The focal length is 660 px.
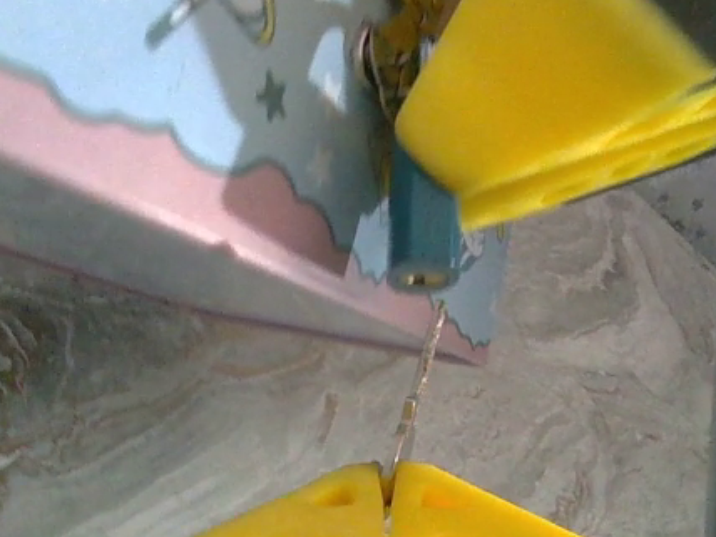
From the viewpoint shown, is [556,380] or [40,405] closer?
[40,405]

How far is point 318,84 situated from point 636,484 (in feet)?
1.061

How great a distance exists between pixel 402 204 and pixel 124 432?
6.13 inches

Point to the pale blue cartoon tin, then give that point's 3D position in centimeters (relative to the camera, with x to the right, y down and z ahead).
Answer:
[86, 24], at (-2.7, -2.5, 6.6)

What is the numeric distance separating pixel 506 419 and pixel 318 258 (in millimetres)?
248

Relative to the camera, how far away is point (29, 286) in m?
0.225

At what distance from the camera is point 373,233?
0.356ft

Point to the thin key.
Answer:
(414, 398)

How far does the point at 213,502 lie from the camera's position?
0.704 feet

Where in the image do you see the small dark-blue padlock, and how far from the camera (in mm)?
[422, 230], 94 mm

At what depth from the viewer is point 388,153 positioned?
4.48 inches

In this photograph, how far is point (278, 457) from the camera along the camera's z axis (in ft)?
0.780

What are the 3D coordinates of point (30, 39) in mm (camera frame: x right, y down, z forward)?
(-31, -21, 61)

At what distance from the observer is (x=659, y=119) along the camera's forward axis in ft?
0.289

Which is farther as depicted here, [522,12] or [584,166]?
[584,166]

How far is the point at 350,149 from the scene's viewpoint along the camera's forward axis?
0.343 ft

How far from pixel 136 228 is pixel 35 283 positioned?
0.569 feet

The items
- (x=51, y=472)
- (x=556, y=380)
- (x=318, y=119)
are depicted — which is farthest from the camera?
(x=556, y=380)

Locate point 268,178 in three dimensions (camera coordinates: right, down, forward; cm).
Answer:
(-1.2, -1.2, 8.8)

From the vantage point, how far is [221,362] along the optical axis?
249 millimetres
